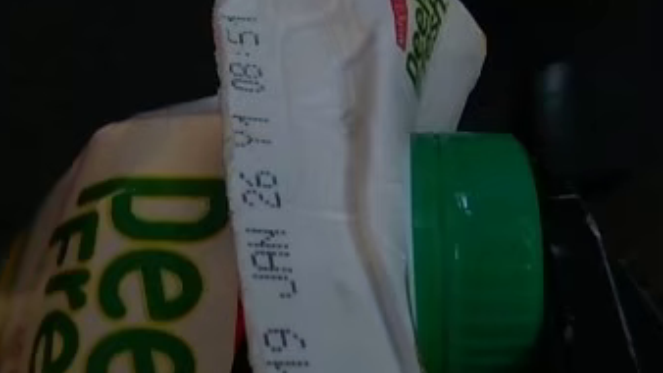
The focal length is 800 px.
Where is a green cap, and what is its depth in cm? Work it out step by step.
Position in the image: (475, 209)
Edge pixels: (412, 264), (542, 264)
Size in the image = 542 - 412 = 130 px
True size ~ 1.2 cm
Depth = focal length * true size / size in the image = 800 * 1.2 / 130 = 7.4 cm
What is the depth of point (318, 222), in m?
0.072
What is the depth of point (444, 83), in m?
0.103
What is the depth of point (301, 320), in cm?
6.7
